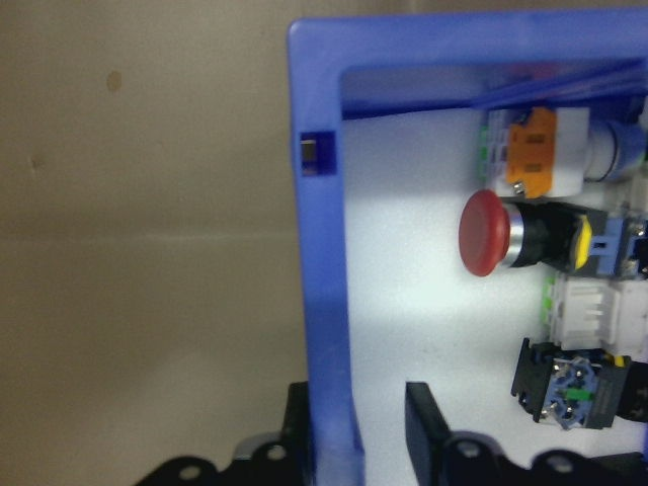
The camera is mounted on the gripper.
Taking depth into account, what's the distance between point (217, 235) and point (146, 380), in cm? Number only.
9.5
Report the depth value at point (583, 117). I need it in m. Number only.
0.205
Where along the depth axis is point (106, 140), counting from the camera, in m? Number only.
0.241
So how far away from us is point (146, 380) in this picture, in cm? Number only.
26.8
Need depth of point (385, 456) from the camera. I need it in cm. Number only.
26.7
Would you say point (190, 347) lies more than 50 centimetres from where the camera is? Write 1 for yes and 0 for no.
0
